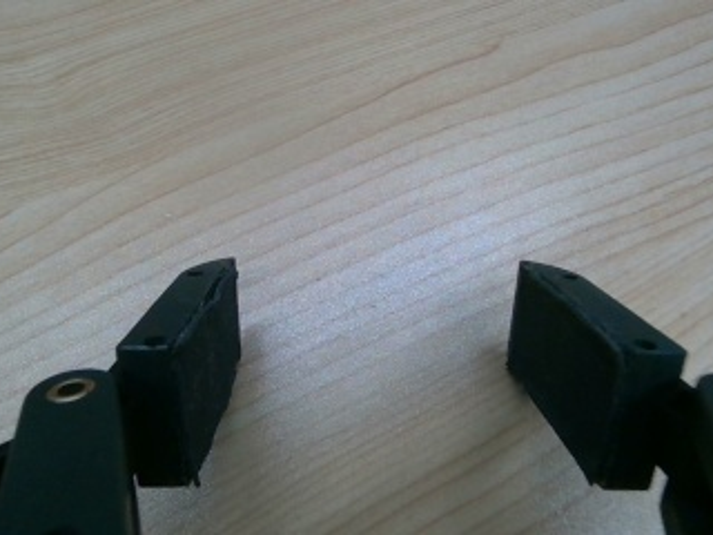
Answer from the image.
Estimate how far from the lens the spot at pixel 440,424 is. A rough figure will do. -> 10 centimetres.
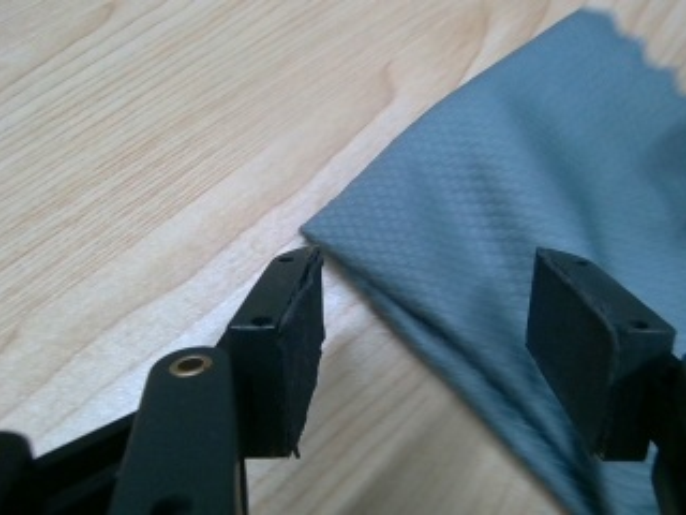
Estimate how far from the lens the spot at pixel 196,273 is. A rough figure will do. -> 13 centimetres.
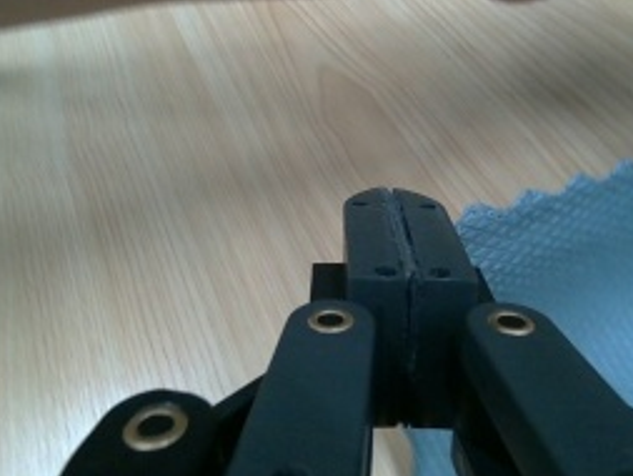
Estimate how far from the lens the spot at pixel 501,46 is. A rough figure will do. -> 23 centimetres.
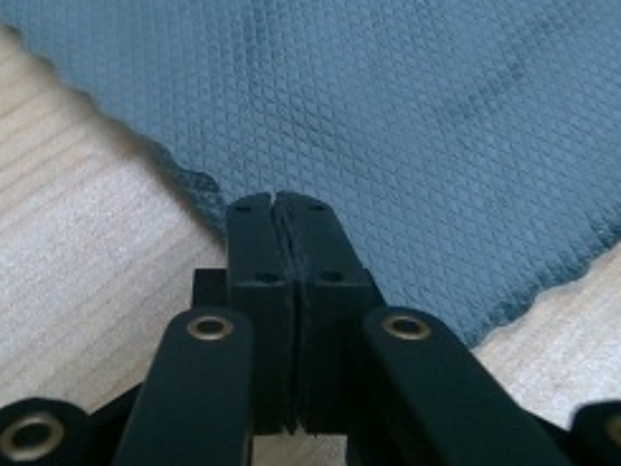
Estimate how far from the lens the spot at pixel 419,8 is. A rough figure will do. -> 14 centimetres.
